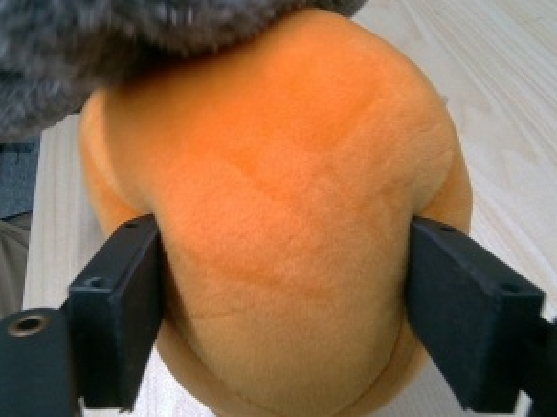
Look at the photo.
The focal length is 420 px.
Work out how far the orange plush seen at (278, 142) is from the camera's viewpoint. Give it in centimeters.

About 8.2 cm.

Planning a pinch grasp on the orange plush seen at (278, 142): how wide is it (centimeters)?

About 7.2 cm.

